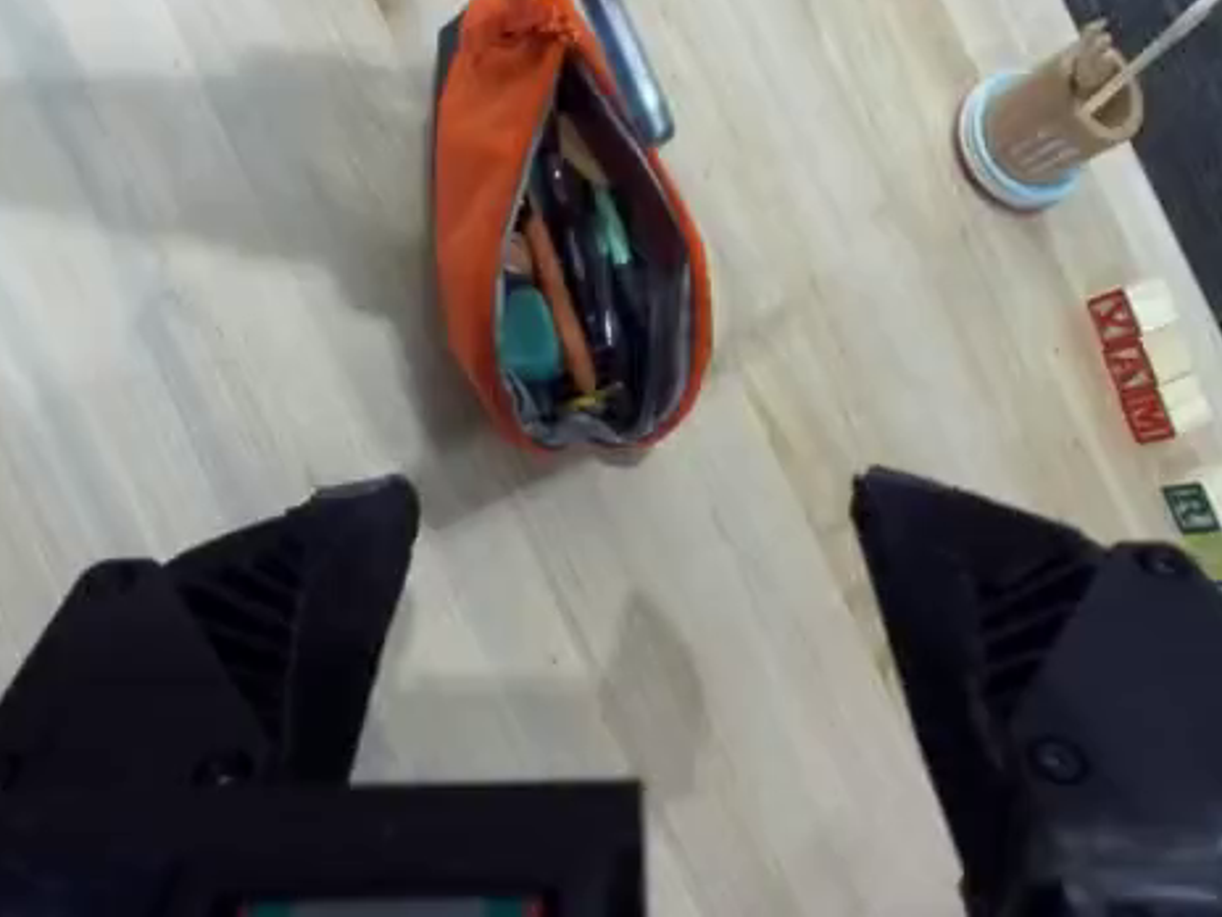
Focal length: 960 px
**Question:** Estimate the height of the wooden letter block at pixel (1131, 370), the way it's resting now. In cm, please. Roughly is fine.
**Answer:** 2

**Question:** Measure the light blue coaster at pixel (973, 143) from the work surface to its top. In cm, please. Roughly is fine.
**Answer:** 2

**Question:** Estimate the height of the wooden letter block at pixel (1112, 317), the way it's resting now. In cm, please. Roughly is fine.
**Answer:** 2

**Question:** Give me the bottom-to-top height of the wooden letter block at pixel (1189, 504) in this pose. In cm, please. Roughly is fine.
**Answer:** 2

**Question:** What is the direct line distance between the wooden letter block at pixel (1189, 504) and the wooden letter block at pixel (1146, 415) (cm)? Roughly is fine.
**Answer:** 6

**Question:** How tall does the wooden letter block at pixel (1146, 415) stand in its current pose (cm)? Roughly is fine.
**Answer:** 2

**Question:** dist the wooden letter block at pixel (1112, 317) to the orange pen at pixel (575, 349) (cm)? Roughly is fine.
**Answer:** 33

